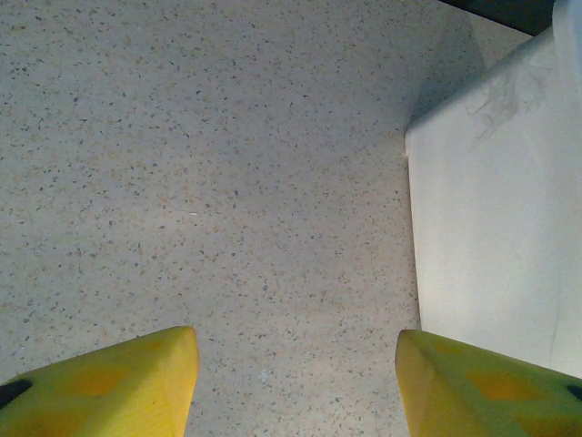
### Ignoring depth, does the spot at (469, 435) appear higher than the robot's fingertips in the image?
No.

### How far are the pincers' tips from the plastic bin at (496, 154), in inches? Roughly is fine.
10 in.

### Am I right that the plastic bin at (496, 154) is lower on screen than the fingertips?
No.

